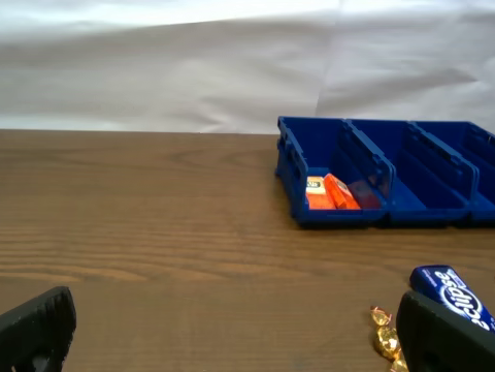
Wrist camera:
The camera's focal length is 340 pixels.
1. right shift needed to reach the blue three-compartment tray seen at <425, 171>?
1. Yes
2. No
1
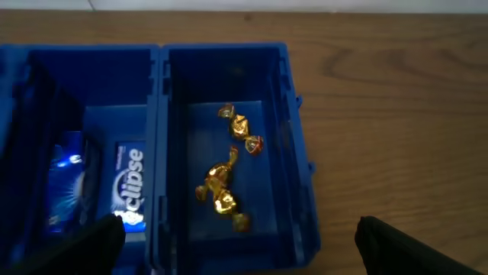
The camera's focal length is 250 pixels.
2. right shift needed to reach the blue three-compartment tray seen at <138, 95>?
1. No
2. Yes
1
